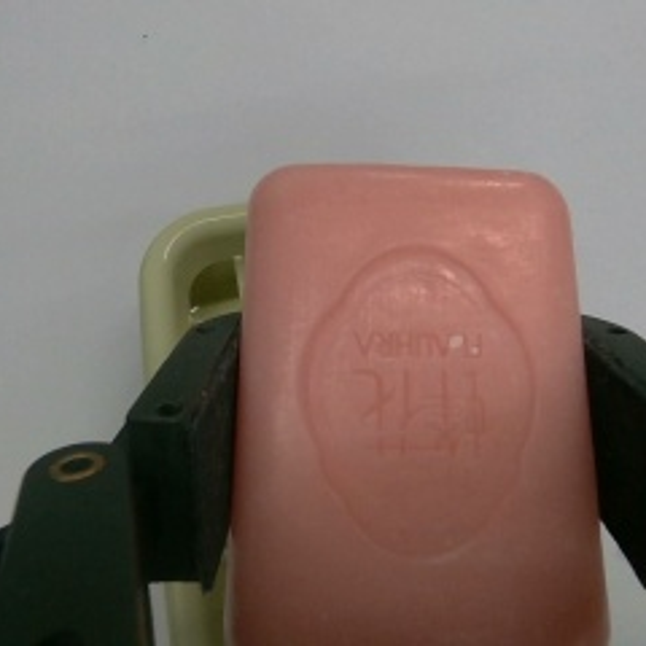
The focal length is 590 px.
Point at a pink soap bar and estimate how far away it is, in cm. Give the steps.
Position in the image: (415, 518)
Edge pixels: (240, 406), (585, 406)
Size in the image = 585 - 240 = 345 px
True size ≈ 4.8 cm
Depth = focal length · true size / size in the image = 590 · 4.8 / 345 = 8.2 cm
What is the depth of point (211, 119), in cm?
20.6
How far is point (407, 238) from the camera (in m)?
0.08
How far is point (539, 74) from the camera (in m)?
0.22
